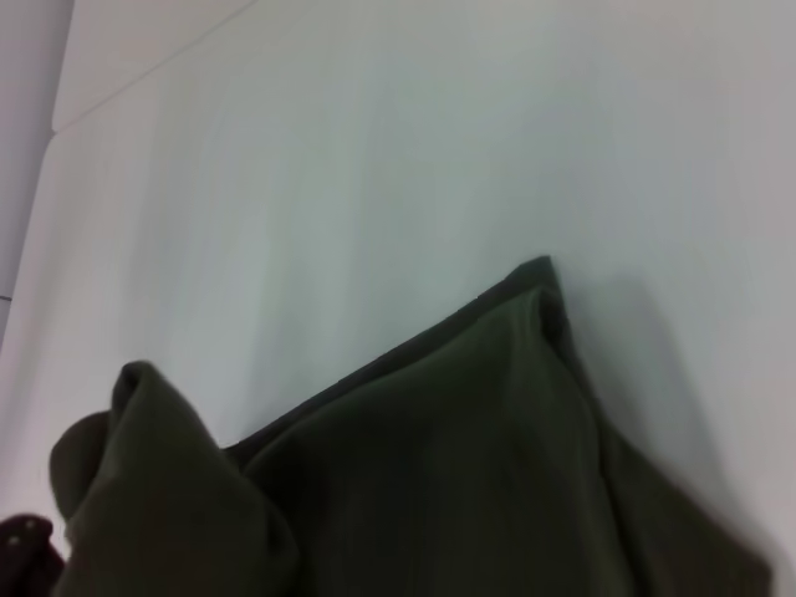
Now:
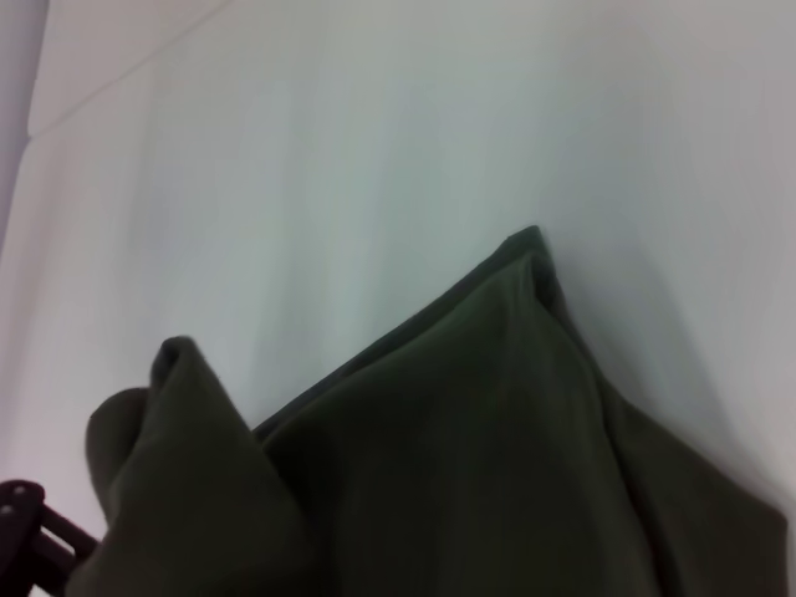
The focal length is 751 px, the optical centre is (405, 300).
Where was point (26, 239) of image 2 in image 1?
[44, 233]
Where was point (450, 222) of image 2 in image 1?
[462, 245]
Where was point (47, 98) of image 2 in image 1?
[72, 96]
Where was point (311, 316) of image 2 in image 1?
[320, 329]
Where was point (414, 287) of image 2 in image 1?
[423, 308]
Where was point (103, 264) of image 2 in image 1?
[119, 263]
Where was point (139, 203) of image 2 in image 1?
[157, 205]
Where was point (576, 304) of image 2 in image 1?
[582, 335]
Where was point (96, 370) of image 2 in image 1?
[106, 368]
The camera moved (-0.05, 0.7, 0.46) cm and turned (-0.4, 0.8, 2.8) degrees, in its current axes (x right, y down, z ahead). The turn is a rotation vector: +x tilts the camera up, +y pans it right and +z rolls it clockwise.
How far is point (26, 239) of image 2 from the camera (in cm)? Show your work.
In image 1: (44, 233)
Lens distortion: small
Corrected for the turn = (44, 233) rotated by (0.4, -0.8, -2.8) degrees = (28, 245)
Shift in y = 245 − 239 = 6 px, too small to triangulate
Depth ≈ 82.1 cm
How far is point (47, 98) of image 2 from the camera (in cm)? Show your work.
In image 1: (72, 96)
Lens distortion: small
Corrected for the turn = (72, 96) rotated by (0.4, -0.8, -2.8) degrees = (49, 106)
Shift in y = 106 − 98 = 8 px, too small to triangulate
Depth ≈ 87.2 cm
